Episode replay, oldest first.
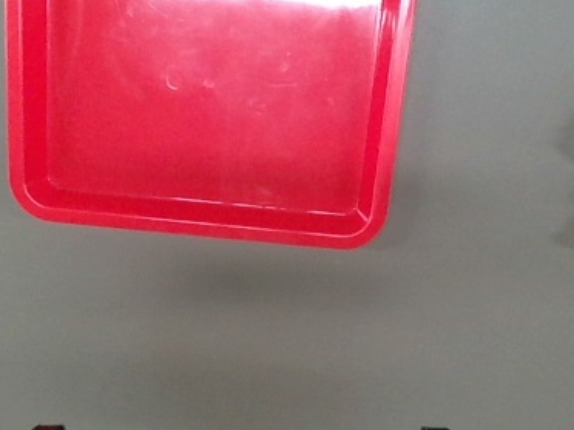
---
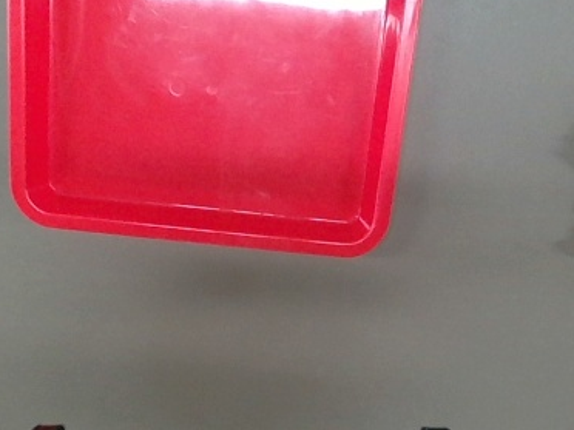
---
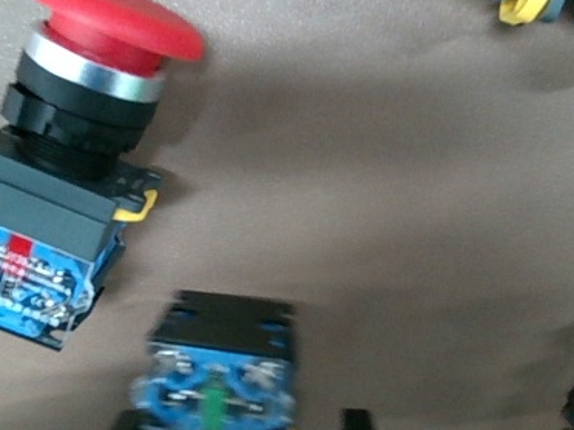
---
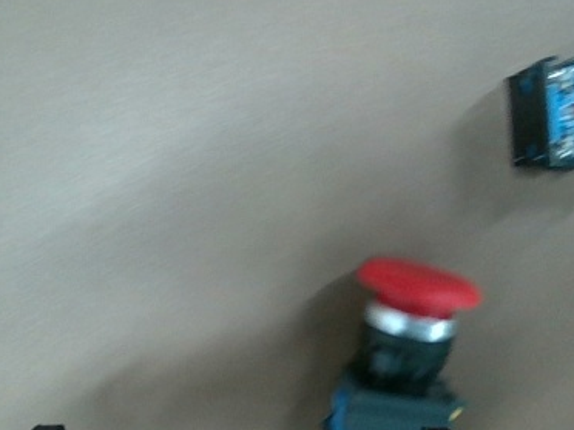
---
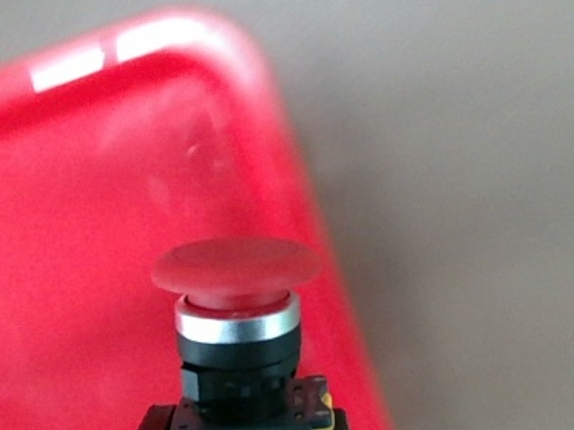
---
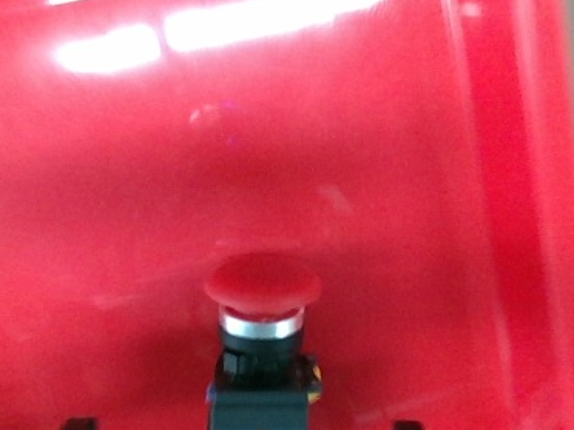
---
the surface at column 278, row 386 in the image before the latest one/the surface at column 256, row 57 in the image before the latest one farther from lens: The surface at column 256, row 57 in the image before the latest one.
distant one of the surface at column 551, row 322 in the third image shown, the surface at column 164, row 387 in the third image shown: The surface at column 551, row 322 in the third image shown.
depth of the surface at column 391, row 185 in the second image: 51.6cm.
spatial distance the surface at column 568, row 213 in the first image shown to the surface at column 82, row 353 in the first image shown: 48.8cm.
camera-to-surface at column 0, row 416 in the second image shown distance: 61.2cm.
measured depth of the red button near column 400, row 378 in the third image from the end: 18.6cm.
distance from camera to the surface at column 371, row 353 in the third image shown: 17.3cm.
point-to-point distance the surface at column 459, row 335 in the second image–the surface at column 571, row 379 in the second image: 12.5cm.
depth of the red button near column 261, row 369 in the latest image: 19.9cm.
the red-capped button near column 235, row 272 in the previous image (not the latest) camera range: 14.2cm.
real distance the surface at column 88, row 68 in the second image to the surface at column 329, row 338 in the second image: 33.5cm.
